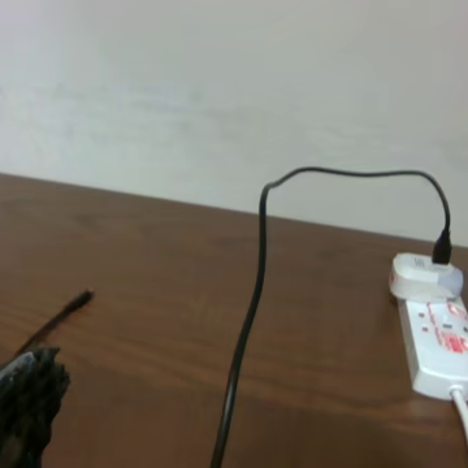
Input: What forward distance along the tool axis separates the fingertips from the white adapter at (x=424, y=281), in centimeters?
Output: 28.6 cm
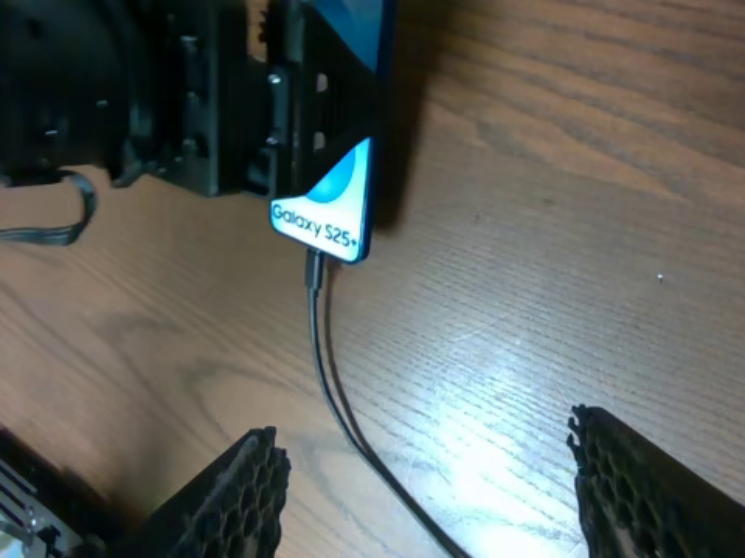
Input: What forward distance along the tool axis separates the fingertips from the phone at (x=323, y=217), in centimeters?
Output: 17.9 cm
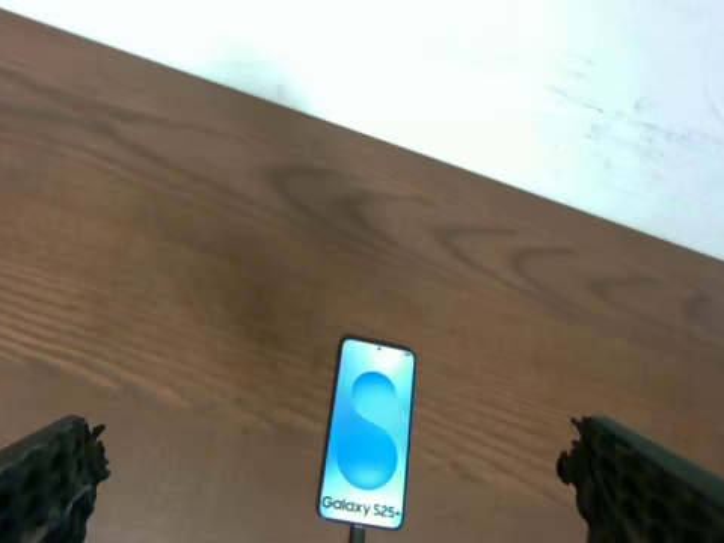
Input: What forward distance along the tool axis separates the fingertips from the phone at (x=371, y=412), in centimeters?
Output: 27.3 cm
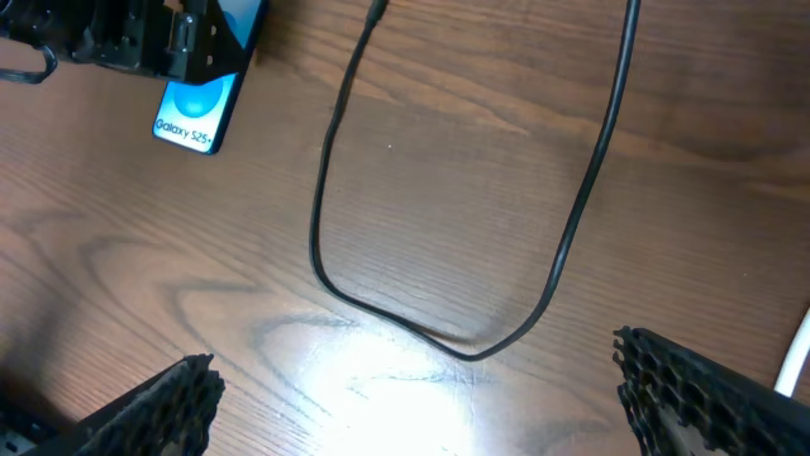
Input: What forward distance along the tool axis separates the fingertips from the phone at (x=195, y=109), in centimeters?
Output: 30.0 cm
